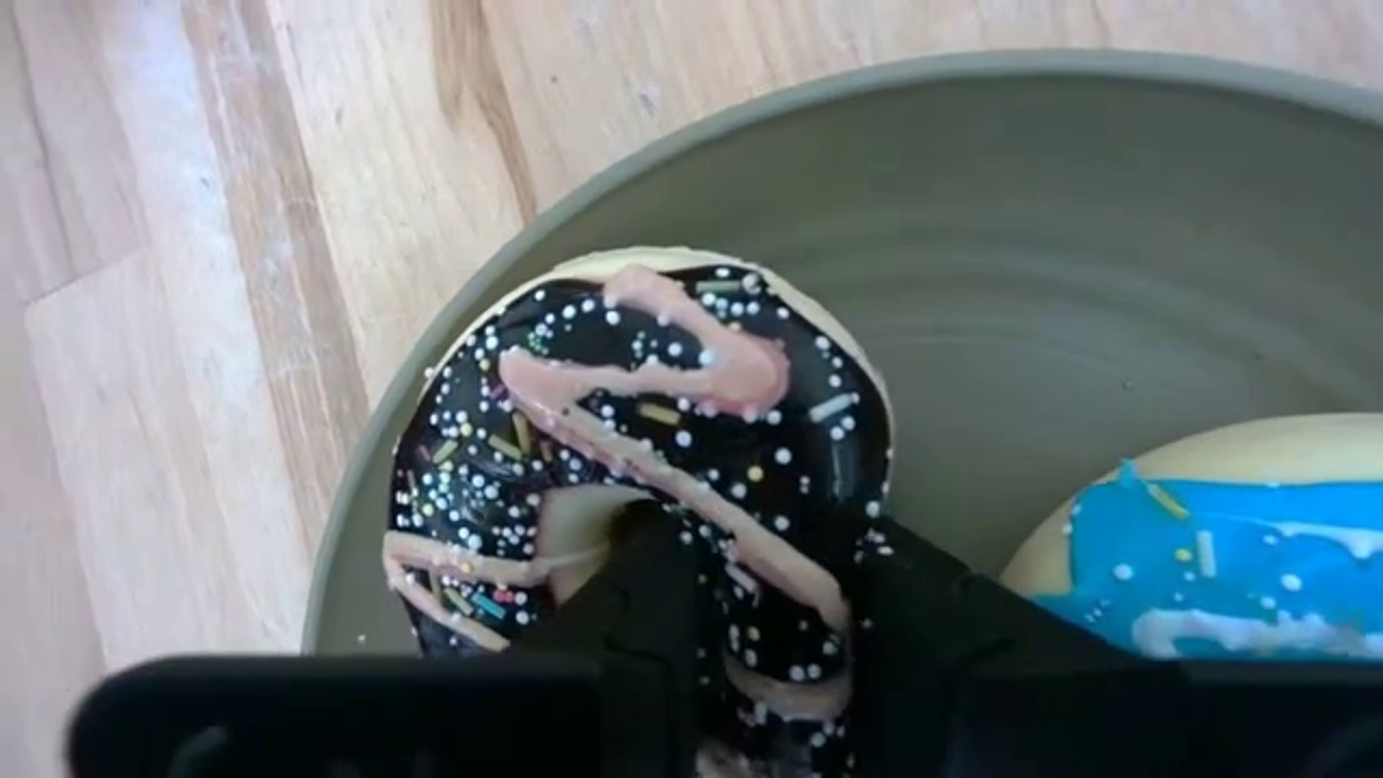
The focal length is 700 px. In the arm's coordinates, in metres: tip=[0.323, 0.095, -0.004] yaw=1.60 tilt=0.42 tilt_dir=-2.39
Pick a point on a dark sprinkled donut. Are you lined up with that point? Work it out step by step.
Dark sprinkled donut: at (647, 433)
Spot straight below the gripper: (762, 510)
Offset right in the picture ≈ -0.008 m
Offset up in the picture ≈ 0.015 m
Picture right, in the arm's axes = (cos(yaw), sin(yaw)) = (cos(1.60), sin(1.60)) = (-0.029, 1.000)
Picture up, in the arm's axes = (-sin(yaw), cos(yaw)) = (-1.000, -0.029)
Move = offset right · picture right + offset up · picture up = -0.008 · (-0.029, 1.000) + 0.015 · (-1.000, -0.029) = (-0.015, -0.008) m
Goal = tip + move = (0.323, 0.095) + (-0.015, -0.008) = (0.308, 0.087) m
Length of the move = √((-0.015)² + (-0.008)²) = 0.017 m
Lined up (within 0.02 m)? 0.017 < 0.02, so yes
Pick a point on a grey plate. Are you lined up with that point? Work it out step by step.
Grey plate: at (1038, 238)
Spot straight below the gripper: (762, 510)
Offset right in the picture ≈ 0.038 m
Offset up in the picture ≈ 0.041 m
Picture right, in the arm's axes = (cos(yaw), sin(yaw)) = (cos(1.60), sin(1.60)) = (-0.029, 1.000)
Picture up, in the arm's axes = (-sin(yaw), cos(yaw)) = (-1.000, -0.029)
Move = offset right · picture right + offset up · picture up = 0.038 · (-0.029, 1.000) + 0.041 · (-1.000, -0.029) = (-0.042, 0.037) m
Goal = tip + move = (0.323, 0.095) + (-0.042, 0.037) = (0.281, 0.132) m
Length of the move = √((-0.042)² + 0.037²) = 0.056 m
Lined up (within 0.02 m)? 0.056 ≥ 0.02, so no
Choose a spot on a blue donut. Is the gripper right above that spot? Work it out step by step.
Blue donut: at (1211, 539)
Spot straight below the gripper: (762, 510)
Offset right in the picture ≈ 0.050 m
Offset up in the picture ≈ 0.007 m (measured parallel to the ground, though from here the point appears below the landing spot)
Picture right, in the arm's axes = (cos(yaw), sin(yaw)) = (cos(1.60), sin(1.60)) = (-0.029, 1.000)
Picture up, in the arm's axes = (-sin(yaw), cos(yaw)) = (-1.000, -0.029)
Move = offset right · picture right + offset up · picture up = 0.050 · (-0.029, 1.000) + 0.007 · (-1.000, -0.029) = (-0.008, 0.050) m
Goal = tip + move = (0.323, 0.095) + (-0.008, 0.050) = (0.315, 0.145) m
Length of the move = √((-0.008)² + 0.050²) = 0.051 m
Lined up (within 0.02 m)? 0.051 ≥ 0.02, so no
